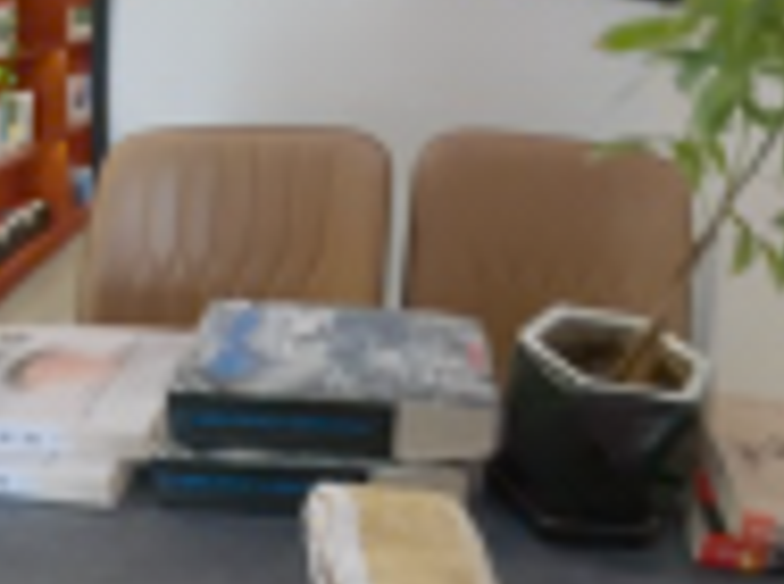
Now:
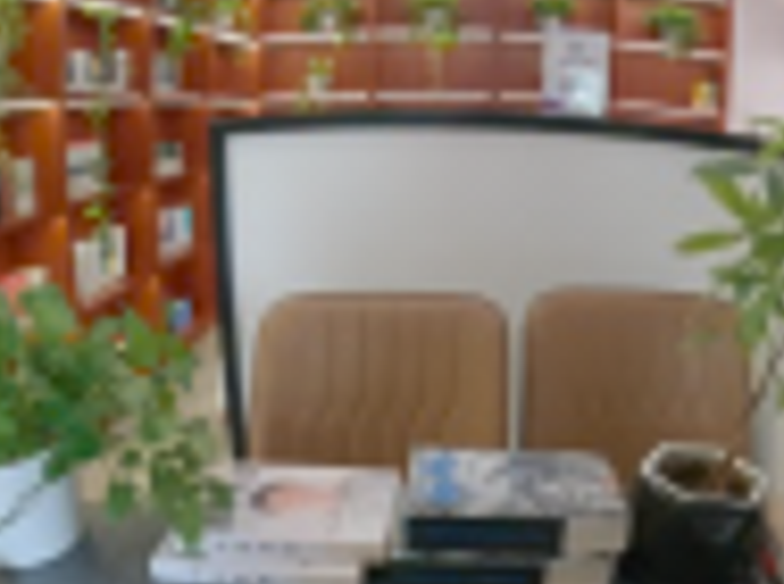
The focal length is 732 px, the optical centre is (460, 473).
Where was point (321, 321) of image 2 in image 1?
[168, 157]
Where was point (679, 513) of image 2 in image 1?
[575, 406]
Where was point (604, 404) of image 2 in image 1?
[509, 269]
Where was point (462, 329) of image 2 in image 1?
[336, 169]
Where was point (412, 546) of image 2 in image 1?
[179, 437]
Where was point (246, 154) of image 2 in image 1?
out of view
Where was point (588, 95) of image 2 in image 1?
out of view
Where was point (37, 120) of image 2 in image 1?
out of view
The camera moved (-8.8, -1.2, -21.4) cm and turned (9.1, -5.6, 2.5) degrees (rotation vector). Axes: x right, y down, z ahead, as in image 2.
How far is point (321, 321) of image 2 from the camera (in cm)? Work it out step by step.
Match in image 1: (168, 157)
Lens distortion: too large to triangulate
Depth ≈ 113.3 cm
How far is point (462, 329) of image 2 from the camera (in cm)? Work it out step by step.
Match in image 1: (336, 169)
Lens distortion: too large to triangulate
Depth ≈ 113.1 cm
